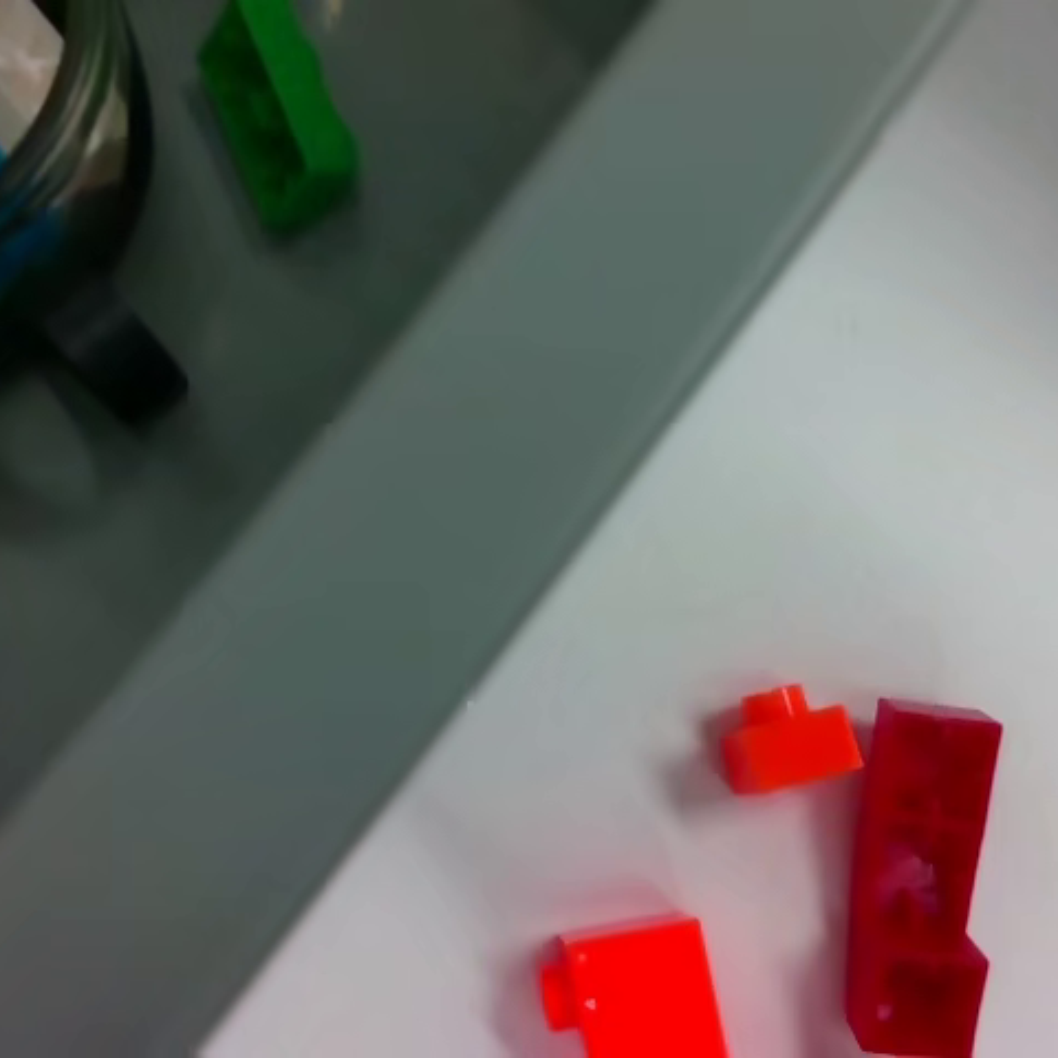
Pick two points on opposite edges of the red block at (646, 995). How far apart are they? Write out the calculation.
Physical size ≈ 2.3 cm
Edge pixels: (544, 1014), (711, 984)
Size in the image = sqrt((711 - 544)^2 + (1014 - 984)^2) = 170 px
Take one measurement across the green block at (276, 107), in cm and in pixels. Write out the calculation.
Physical size ≈ 1.8 cm
Edge pixels: (225, 131), (324, 87)
Size in the image = sqrt((324 - 225)^2 + (131 - 87)^2) = 108 px
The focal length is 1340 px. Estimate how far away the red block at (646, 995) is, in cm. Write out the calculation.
Depth = focal length * physical size / size in the image = 1340 * 2.3 / 170 = 18.1 cm
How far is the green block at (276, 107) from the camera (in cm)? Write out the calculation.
Depth = focal length * physical size / size in the image = 1340 * 1.8 / 108 = 22.3 cm
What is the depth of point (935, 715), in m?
0.20
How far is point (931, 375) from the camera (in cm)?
21.3
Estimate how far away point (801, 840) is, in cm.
20.1
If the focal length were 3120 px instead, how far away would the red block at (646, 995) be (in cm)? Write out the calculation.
Depth = focal length * physical size / size in the image = 3120 * 2.3 / 170 = 42.2 cm
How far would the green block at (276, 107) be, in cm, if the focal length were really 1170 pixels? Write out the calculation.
Depth = focal length * physical size / size in the image = 1170 * 1.8 / 108 = 19.5 cm
